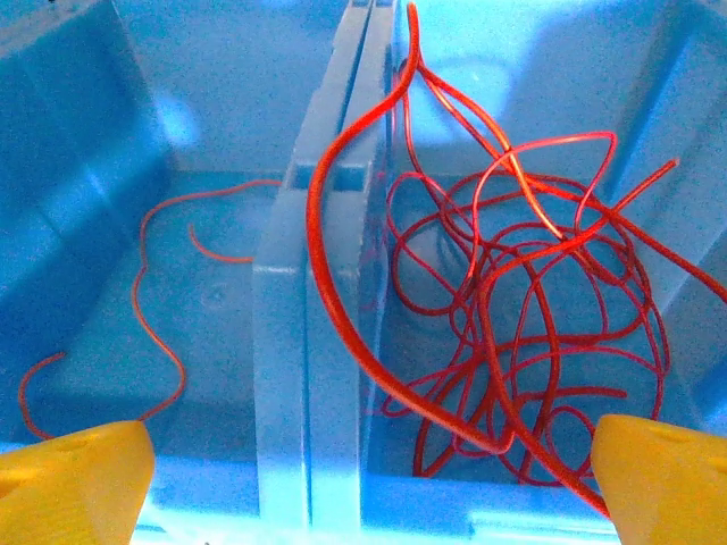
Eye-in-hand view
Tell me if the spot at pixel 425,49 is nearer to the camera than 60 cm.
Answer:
Yes
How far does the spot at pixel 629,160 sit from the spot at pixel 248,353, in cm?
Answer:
23 cm
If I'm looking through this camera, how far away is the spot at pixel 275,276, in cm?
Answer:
9 cm
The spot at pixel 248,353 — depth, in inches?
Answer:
8 in
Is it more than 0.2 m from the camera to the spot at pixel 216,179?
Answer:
Yes
